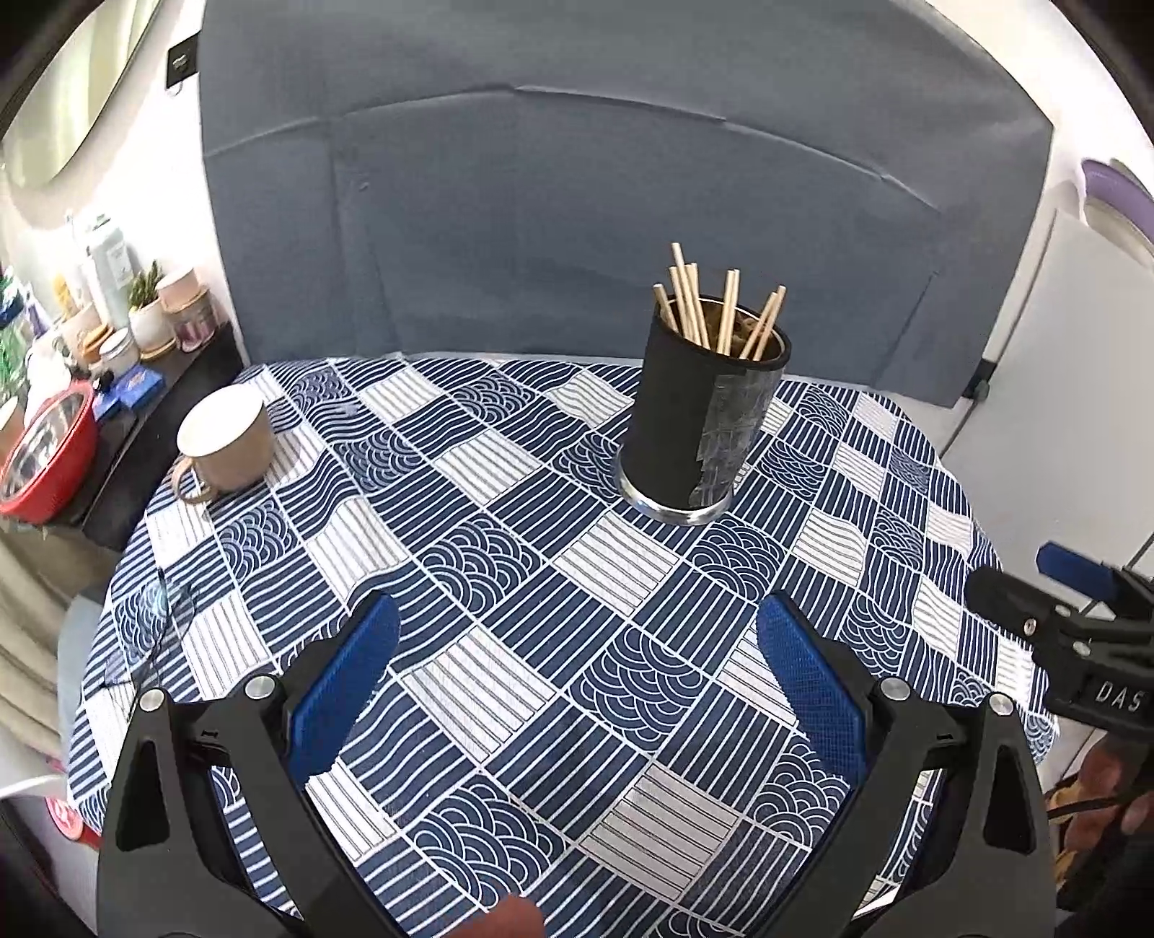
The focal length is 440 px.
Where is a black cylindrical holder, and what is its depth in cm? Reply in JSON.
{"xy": [697, 426], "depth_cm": 30.6}
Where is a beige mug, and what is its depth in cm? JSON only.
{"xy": [224, 444], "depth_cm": 29.6}
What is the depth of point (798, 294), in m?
0.474
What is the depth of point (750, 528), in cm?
37.9
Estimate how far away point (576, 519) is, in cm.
36.9
